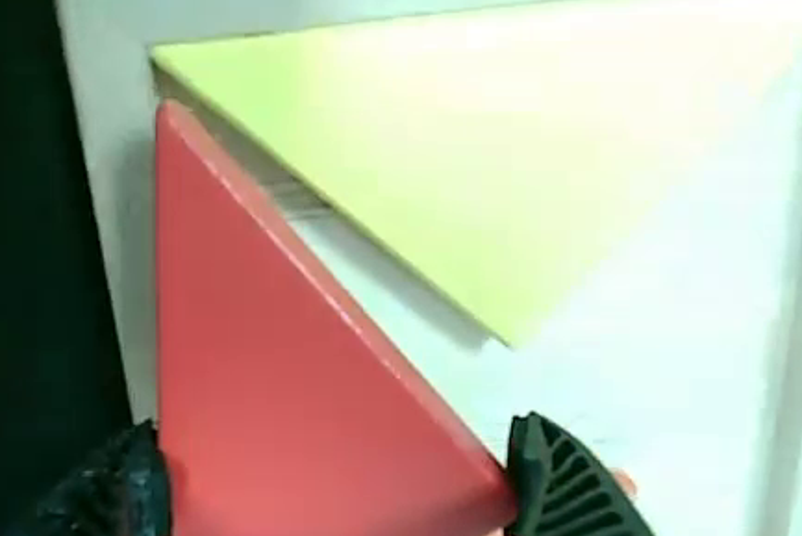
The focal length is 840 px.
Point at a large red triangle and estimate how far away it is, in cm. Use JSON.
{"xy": [284, 460], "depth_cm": 12.4}
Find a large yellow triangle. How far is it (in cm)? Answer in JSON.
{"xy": [510, 165], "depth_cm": 12.4}
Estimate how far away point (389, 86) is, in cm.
11.8
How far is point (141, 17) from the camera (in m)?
0.11
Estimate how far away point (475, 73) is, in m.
0.12
